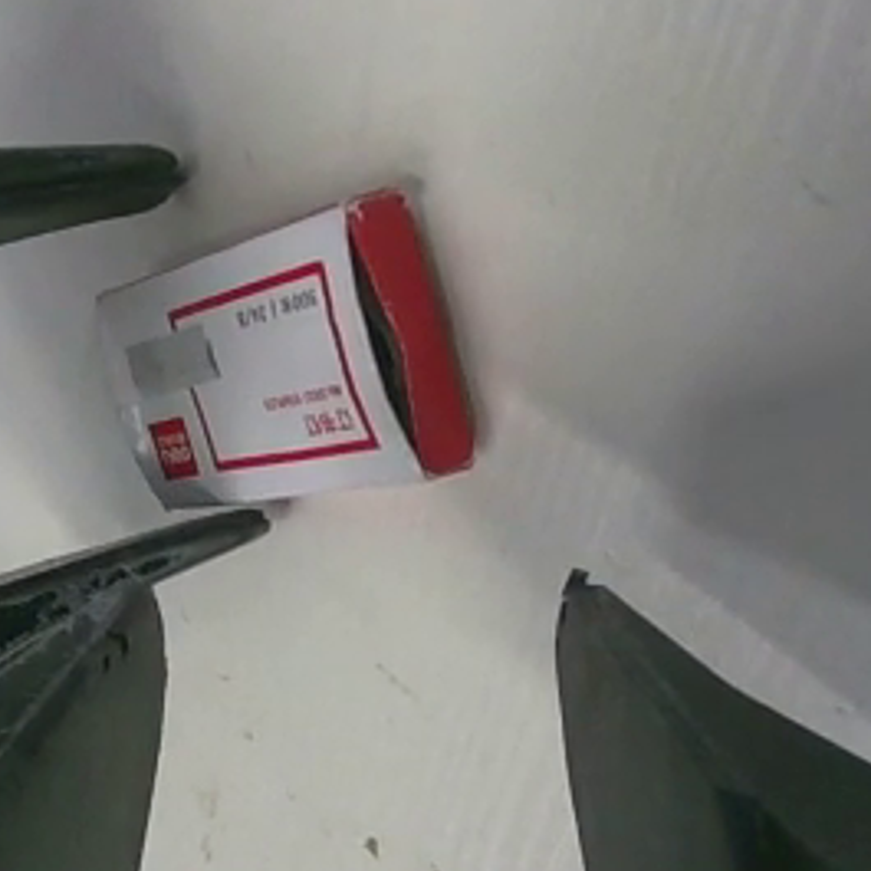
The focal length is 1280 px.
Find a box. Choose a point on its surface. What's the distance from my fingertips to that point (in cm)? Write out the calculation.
Where the fingertips would meet: pixel (360, 601), depth ≈ 14.9 cm
Box: pixel (287, 392), depth ≈ 18.5 cm
Ahead = object depth - fingertip depth = 18.5 - 14.9 = 3.6 cm
Right of the fingertips ≈ -1.1 cm
Down from the fingertips ≈ -2.6 cm
Total distance = √(ahead² + right² + down²) = √(3.6² + (-1.1)² + (-2.6)²) = 4.6 cm
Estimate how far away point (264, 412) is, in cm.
19.1
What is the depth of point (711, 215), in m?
0.141
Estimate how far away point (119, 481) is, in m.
0.258
